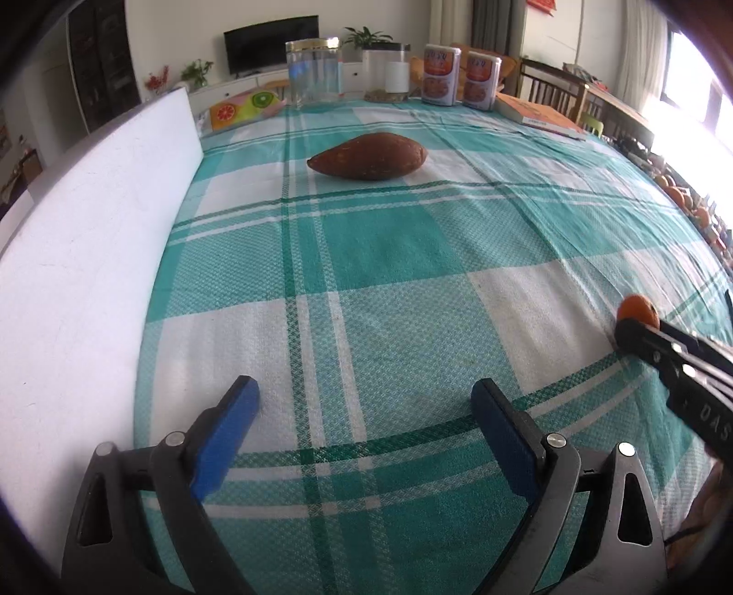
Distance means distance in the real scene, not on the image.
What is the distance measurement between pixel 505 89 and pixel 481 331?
104.96 inches

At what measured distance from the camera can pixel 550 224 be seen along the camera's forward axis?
0.188 metres

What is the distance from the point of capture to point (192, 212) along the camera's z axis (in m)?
0.199

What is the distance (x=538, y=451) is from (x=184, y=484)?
0.313 feet

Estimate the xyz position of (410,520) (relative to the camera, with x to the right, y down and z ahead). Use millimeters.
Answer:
(18, 82, 82)

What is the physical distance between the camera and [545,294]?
0.145 m

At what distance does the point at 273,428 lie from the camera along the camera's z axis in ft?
0.342

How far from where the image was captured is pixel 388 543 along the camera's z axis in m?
0.077

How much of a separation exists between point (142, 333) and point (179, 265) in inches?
2.14

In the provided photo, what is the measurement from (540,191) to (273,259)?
25.0 cm

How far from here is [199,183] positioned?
0.231 metres

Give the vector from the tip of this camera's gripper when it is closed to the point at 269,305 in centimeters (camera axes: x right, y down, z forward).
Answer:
(-4.8, -3.3, 1.0)

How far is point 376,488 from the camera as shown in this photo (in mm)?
91

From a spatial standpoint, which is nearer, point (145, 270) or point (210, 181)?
point (145, 270)

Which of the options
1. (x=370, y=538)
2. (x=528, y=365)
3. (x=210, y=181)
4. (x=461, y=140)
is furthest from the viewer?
(x=461, y=140)

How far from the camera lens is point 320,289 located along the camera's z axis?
147mm

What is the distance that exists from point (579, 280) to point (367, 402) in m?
0.162

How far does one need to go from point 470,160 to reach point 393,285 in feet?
0.644

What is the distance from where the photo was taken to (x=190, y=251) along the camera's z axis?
6.69 inches

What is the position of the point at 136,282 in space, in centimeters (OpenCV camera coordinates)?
(-13.7, -1.2, 13.0)

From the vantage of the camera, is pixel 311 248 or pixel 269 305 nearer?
pixel 269 305

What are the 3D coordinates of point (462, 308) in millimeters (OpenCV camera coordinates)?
(52, 3, 140)

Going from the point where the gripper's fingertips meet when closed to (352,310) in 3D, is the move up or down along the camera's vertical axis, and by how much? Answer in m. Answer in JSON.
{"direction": "up", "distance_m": 0.031}

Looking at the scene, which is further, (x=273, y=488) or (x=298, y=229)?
(x=298, y=229)

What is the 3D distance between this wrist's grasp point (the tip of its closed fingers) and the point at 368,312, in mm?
31

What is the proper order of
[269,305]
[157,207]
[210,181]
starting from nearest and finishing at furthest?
[269,305], [157,207], [210,181]

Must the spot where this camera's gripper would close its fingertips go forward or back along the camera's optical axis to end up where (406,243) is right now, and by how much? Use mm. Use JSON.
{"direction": "forward", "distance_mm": 38}
